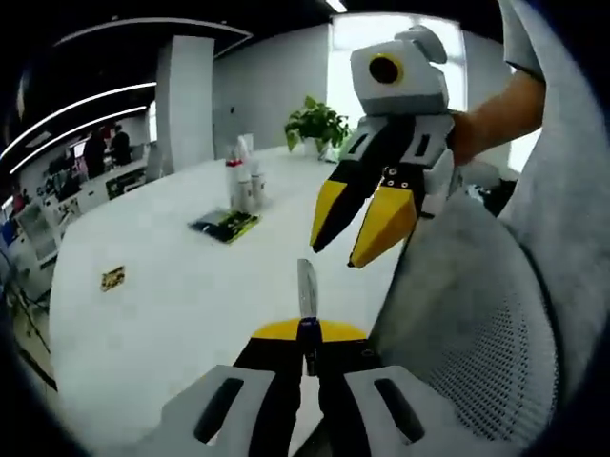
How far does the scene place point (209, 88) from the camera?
7.196 feet

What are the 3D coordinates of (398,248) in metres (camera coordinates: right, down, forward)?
(0.174, 0.039, 0.361)

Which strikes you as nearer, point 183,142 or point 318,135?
point 318,135

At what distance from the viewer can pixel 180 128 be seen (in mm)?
2117

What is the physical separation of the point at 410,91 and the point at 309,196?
481 mm

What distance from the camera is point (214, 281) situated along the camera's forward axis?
28.1cm

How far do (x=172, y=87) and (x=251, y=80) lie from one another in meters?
1.309

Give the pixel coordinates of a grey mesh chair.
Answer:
[477, 314]

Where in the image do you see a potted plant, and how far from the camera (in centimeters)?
(319, 124), 101.9 centimeters

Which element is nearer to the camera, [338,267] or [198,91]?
[338,267]

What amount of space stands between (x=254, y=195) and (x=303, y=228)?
0.518ft

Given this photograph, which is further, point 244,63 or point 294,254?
point 244,63

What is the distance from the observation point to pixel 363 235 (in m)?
0.109

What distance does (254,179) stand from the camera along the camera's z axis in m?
0.470

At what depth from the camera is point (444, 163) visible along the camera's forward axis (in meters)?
0.106

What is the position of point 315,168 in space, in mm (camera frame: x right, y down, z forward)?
(35, -281, 908)

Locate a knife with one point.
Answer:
(306, 286)

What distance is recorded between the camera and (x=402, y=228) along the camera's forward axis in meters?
0.109

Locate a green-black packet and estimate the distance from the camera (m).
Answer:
[224,226], 0.419 m

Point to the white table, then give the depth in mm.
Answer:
[172, 304], 230 mm

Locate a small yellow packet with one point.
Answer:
(113, 279)

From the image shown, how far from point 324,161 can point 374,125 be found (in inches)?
37.44

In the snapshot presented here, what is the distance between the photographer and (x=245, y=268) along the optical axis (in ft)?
1.025
